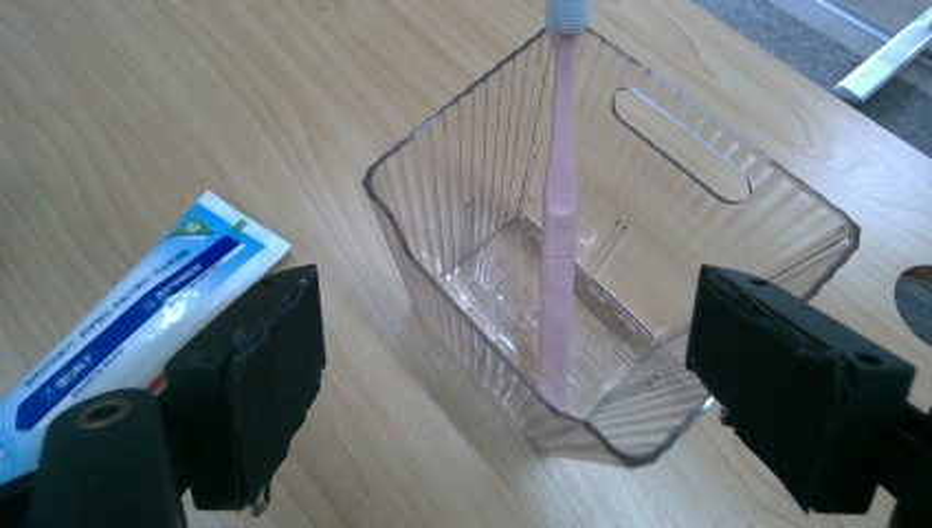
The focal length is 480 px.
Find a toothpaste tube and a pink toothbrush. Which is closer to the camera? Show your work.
Toothpaste tube: pixel (218, 251), depth ≈ 23.3 cm
Pink toothbrush: pixel (557, 225), depth ≈ 17.0 cm
Depths: 17.0 < 23.3
Answer: pink toothbrush
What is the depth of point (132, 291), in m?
0.213
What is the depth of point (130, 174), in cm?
26.7
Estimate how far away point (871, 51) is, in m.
1.168
